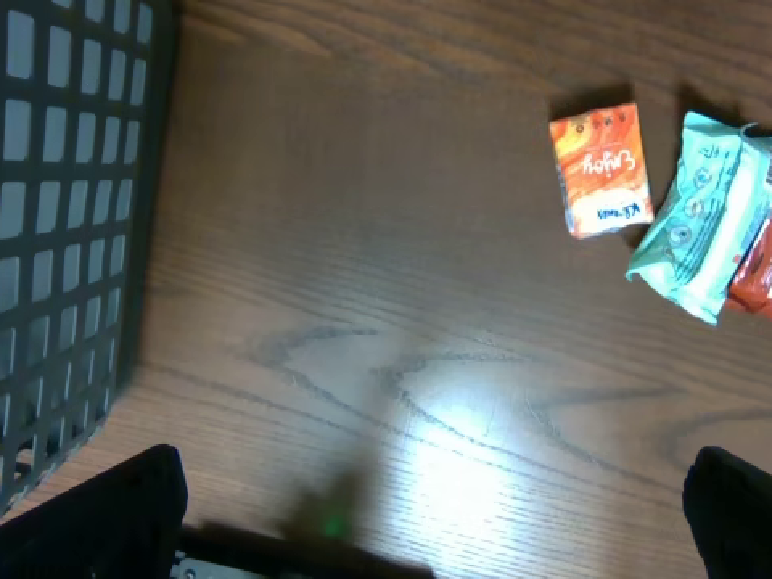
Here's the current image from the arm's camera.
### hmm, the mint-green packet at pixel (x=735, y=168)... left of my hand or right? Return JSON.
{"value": "right"}

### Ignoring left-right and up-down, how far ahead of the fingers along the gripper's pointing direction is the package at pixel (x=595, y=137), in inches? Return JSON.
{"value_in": 9.9}

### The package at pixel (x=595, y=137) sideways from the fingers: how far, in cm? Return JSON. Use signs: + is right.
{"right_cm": 9.8}

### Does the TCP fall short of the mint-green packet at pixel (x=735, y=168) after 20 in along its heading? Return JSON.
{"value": false}

